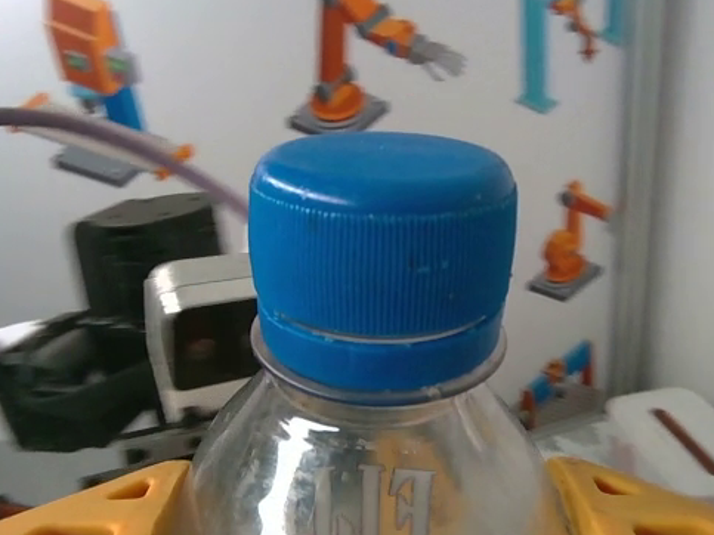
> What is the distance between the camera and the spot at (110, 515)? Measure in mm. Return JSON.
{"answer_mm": 74}
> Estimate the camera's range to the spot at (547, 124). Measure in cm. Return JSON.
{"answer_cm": 77.4}
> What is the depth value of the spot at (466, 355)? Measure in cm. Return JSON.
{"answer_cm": 6.9}
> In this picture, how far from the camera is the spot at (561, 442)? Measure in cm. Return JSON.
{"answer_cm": 84.7}
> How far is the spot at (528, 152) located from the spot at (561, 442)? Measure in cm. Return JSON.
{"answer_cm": 42.4}
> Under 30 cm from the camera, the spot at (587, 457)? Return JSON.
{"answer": false}
